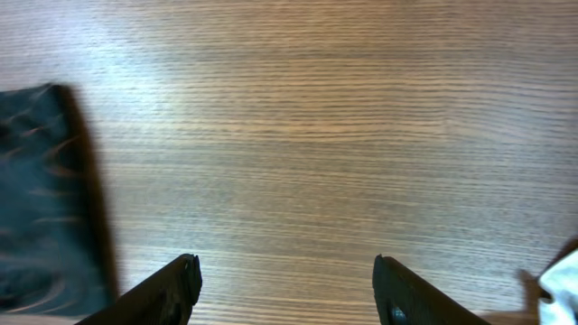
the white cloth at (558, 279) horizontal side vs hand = right
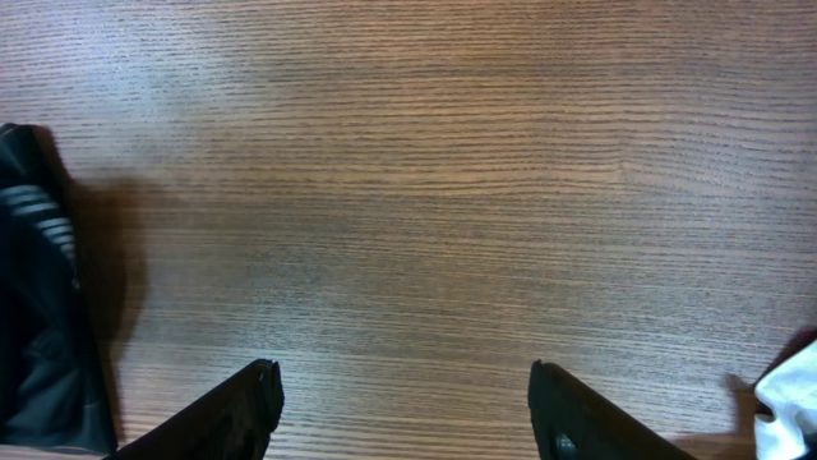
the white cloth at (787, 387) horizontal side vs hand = right
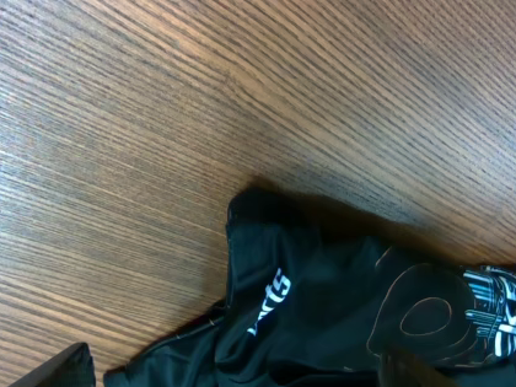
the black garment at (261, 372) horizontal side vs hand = right
